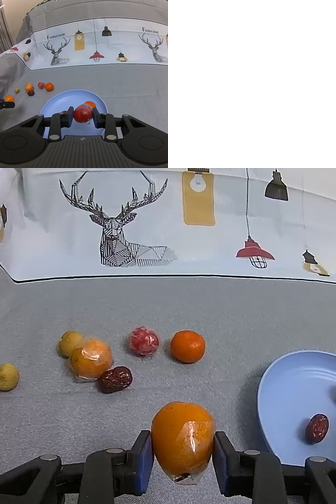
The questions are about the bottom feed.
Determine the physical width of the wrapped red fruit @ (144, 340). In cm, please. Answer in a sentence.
Side to side, the width of the wrapped red fruit @ (144, 340) is about 3.4 cm.
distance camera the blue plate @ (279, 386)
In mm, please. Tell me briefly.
The blue plate @ (279, 386) is at a depth of 313 mm.
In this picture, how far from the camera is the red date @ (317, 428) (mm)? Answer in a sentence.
From the viewpoint of this photo, the red date @ (317, 428) is 269 mm away.
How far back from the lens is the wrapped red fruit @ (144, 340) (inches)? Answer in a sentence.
Along the camera's viewing axis, the wrapped red fruit @ (144, 340) is 12.3 in out.
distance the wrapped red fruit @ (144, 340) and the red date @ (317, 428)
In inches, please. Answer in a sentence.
The real-world distance between the wrapped red fruit @ (144, 340) and the red date @ (317, 428) is approximately 7.7 in.
